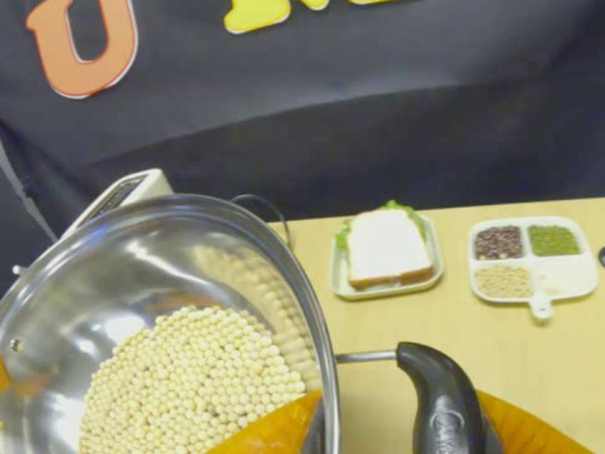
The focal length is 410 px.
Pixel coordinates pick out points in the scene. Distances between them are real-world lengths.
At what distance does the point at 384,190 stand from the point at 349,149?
0.113 m

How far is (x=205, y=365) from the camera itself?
220 mm

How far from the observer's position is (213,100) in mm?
700

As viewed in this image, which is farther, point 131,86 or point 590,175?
point 131,86

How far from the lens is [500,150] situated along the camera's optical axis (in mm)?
638

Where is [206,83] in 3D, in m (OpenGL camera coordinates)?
(-0.185, 0.292, -0.681)

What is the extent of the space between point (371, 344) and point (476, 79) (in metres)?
0.494

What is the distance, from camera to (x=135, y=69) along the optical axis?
680 mm

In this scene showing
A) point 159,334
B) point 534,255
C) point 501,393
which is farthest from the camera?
point 534,255

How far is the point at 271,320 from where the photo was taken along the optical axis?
210 millimetres

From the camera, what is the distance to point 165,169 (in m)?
0.814

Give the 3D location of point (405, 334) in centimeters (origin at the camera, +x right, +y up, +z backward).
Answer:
(11.5, -14.1, -43.6)

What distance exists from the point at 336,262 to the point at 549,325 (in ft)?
0.999

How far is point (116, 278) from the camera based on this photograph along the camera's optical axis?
0.851 feet

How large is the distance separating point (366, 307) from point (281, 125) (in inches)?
15.90

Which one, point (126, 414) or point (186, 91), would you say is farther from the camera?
point (186, 91)

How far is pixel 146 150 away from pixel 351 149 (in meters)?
0.426

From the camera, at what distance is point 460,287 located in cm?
46.6

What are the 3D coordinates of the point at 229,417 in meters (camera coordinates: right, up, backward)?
(-0.044, -0.112, -0.191)

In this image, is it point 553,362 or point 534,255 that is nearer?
point 553,362

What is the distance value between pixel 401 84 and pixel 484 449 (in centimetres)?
63.7

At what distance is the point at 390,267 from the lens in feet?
1.611

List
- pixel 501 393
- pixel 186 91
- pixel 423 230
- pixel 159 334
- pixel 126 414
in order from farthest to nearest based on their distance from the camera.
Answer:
pixel 186 91 → pixel 423 230 → pixel 501 393 → pixel 159 334 → pixel 126 414
